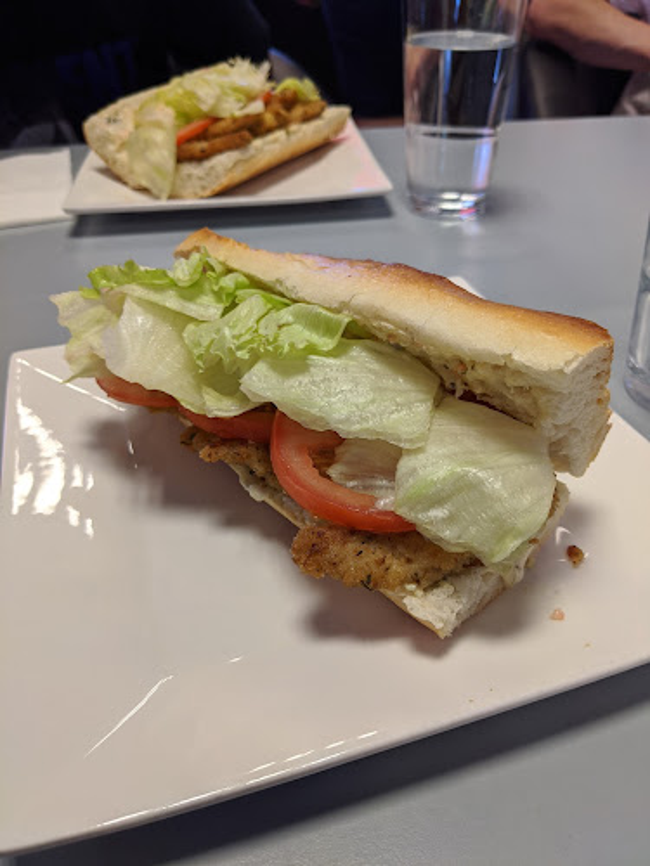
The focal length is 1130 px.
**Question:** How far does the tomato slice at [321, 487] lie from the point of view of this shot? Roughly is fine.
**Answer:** about 400 mm

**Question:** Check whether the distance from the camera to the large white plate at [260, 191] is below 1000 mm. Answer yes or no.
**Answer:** yes

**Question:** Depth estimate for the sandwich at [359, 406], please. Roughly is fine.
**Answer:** about 403 mm

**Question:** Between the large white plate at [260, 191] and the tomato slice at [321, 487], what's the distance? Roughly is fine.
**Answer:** about 389 mm

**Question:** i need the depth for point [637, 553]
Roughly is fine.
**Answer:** about 407 mm

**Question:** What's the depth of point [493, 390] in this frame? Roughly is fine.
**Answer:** about 403 mm

